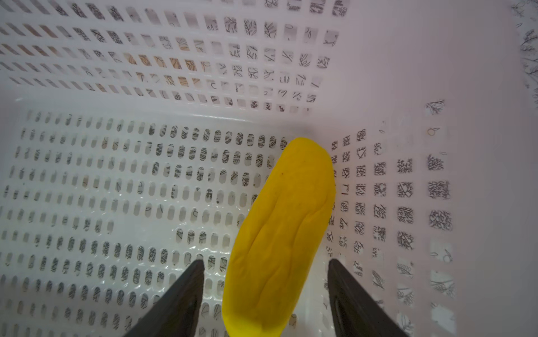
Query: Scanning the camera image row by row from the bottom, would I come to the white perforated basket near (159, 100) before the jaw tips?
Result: no
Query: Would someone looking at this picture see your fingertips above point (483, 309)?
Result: yes
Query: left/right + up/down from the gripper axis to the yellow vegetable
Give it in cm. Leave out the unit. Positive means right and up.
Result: [1.2, 1.0]
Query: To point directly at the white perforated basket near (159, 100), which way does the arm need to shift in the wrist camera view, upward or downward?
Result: up
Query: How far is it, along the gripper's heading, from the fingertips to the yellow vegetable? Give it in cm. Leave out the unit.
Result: 2.0
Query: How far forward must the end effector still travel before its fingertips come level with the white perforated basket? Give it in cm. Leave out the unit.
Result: 10.3
